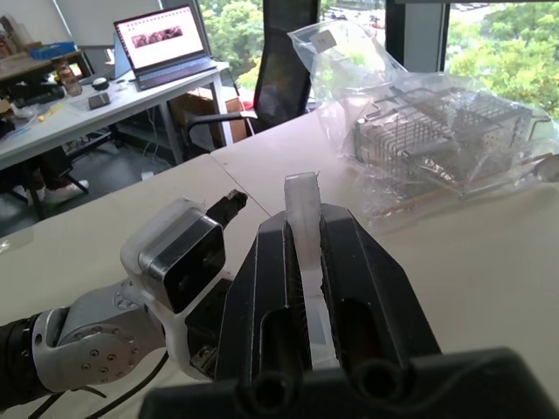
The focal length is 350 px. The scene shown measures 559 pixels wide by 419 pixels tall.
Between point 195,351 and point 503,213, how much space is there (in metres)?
0.406

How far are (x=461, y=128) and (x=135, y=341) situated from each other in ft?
1.444

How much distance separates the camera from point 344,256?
0.071m

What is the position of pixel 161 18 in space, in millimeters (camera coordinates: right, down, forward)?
(-512, -843, 1520)

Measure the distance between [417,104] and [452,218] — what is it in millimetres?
178

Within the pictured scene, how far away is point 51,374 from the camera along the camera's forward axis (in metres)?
0.220

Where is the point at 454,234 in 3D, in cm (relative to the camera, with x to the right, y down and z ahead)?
(21.2, 3.2, 40.8)

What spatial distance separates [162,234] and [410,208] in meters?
0.352

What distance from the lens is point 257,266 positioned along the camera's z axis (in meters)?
0.073

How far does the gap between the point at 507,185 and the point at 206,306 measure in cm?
41.0

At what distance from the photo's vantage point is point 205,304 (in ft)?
0.624

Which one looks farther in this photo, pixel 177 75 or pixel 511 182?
pixel 177 75

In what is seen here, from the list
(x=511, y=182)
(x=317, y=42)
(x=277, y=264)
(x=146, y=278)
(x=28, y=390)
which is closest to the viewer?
(x=277, y=264)

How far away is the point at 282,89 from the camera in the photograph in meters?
1.129

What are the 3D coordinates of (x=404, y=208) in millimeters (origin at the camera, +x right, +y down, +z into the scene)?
(164, 0, 438)

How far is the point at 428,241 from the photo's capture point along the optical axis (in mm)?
406

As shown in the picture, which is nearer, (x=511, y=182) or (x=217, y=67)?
(x=511, y=182)

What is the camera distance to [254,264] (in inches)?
2.92

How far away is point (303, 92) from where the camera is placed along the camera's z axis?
981mm

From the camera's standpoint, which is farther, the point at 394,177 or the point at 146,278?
the point at 394,177

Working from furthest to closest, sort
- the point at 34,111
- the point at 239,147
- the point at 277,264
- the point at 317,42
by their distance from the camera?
the point at 34,111
the point at 239,147
the point at 317,42
the point at 277,264

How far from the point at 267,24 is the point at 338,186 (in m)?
0.870

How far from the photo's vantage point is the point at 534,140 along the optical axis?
1.410 feet
